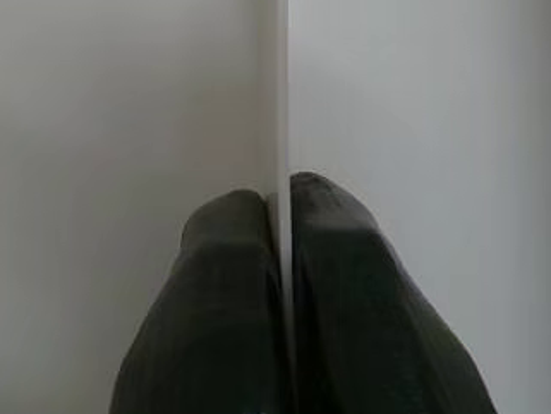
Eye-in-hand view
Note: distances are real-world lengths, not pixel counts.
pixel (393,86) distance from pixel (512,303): 39 mm
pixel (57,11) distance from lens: 129 mm
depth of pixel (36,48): 125 mm
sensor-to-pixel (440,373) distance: 65 mm
